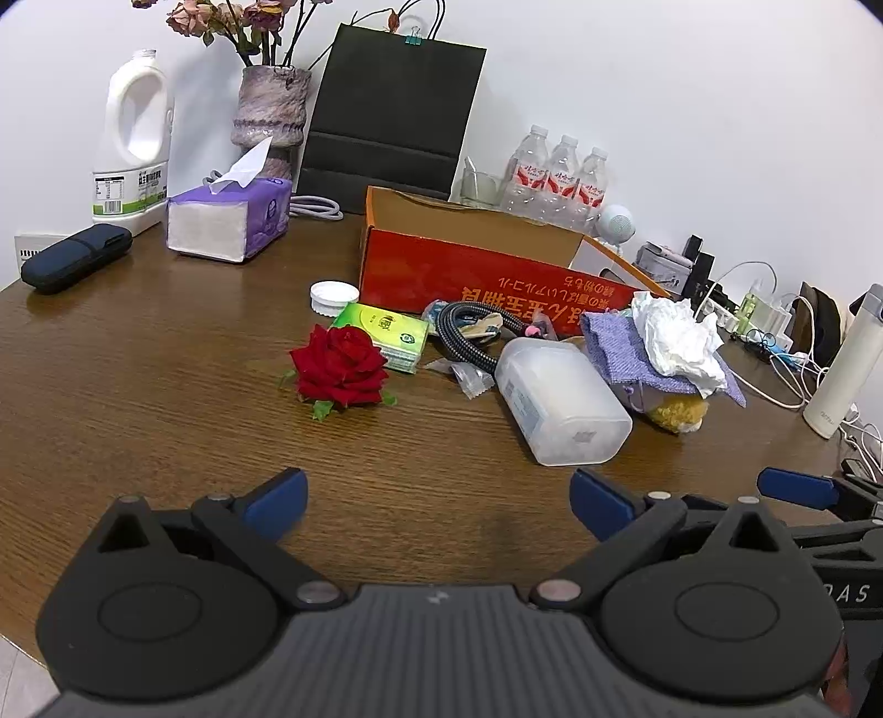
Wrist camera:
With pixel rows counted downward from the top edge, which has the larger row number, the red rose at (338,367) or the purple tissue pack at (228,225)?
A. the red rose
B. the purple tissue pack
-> A
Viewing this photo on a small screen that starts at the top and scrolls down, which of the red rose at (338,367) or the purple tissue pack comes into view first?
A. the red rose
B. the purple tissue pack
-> B
